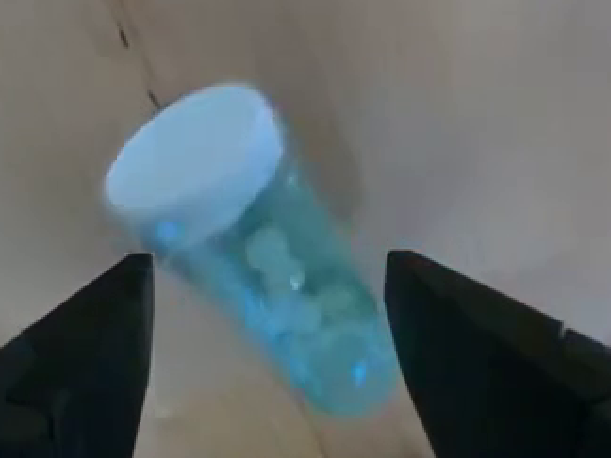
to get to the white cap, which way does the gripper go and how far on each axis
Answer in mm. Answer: left: 20; up: 20; back: 3
